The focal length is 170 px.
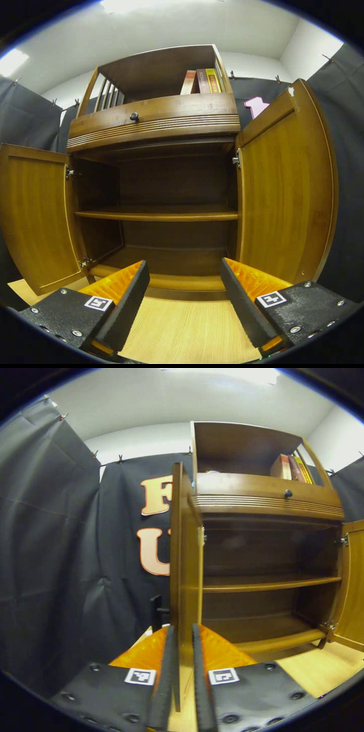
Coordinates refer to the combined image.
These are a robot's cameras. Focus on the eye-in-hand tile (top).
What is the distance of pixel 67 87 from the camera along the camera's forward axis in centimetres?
132.4

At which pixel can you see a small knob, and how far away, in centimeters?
(133, 116), 41.0 centimeters

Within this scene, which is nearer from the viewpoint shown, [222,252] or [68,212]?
[68,212]

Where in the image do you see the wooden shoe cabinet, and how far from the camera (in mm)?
(156, 119), 416 mm

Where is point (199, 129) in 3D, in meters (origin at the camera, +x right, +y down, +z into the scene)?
(0.045, -0.154, 0.395)

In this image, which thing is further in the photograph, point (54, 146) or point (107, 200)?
point (54, 146)

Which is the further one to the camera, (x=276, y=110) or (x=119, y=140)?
(x=119, y=140)

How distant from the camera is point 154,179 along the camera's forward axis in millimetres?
828

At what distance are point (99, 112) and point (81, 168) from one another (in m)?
0.25

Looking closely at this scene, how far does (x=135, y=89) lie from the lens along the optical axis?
84.2 centimetres

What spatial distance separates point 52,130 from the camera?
101.2 centimetres

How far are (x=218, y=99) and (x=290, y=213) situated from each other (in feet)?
1.26

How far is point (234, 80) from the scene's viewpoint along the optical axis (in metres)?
0.94

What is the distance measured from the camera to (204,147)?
50.0cm

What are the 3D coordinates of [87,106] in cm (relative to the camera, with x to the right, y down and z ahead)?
(-40.9, -38.0, 54.3)

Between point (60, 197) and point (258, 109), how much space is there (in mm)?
1145

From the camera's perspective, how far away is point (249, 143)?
32.2cm

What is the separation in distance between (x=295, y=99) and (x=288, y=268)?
0.791 ft

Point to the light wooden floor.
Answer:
(182, 328)

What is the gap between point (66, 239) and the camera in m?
0.41
